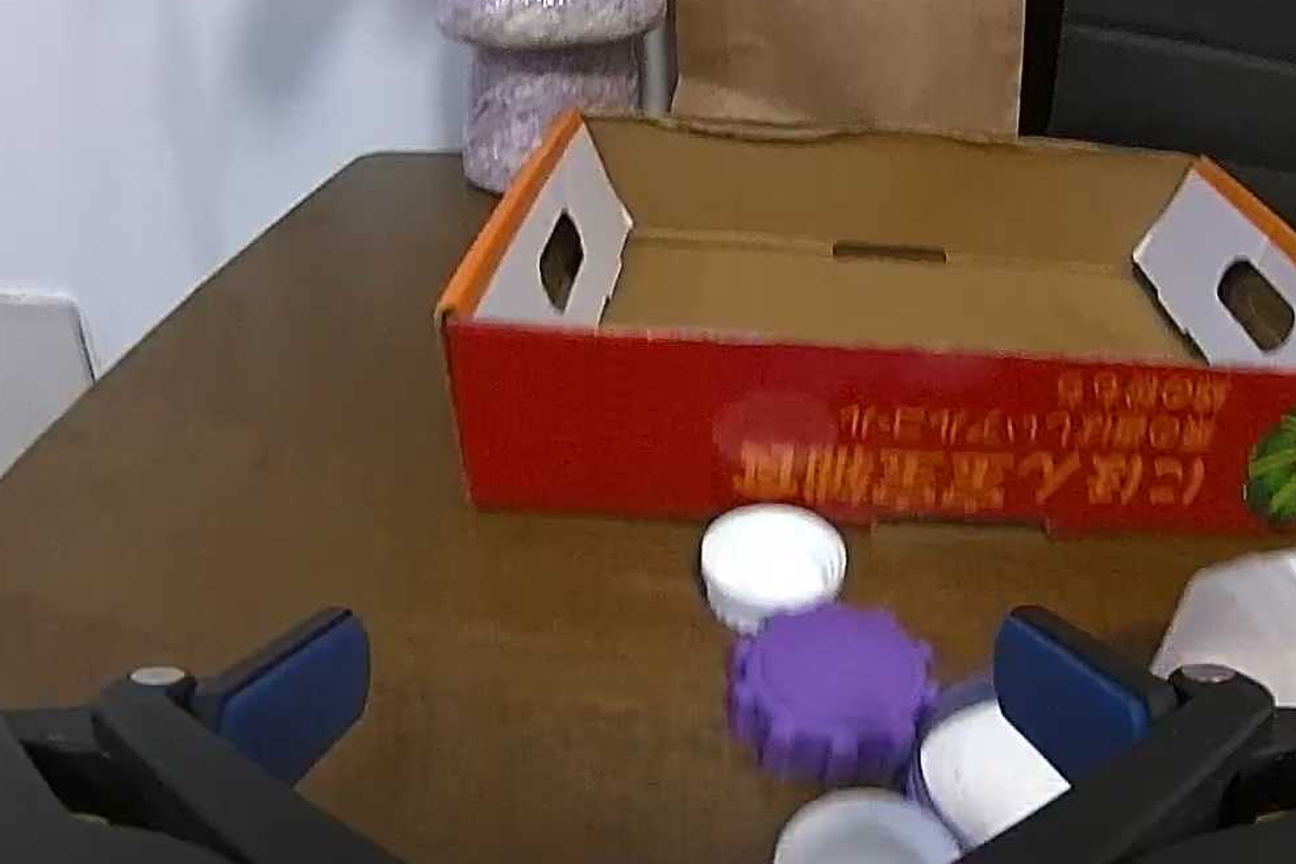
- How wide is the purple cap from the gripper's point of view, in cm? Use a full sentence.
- Width-wise, the purple cap comes in at 5.0 centimetres.
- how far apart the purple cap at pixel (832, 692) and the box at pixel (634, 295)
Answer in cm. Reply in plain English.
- Straight-line distance, the purple cap at pixel (832, 692) to the box at pixel (634, 295): 25.5 centimetres.
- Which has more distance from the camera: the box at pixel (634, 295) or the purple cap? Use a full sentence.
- In terms of distance to the camera, between the purple cap and the box at pixel (634, 295) the larger belongs to the box.
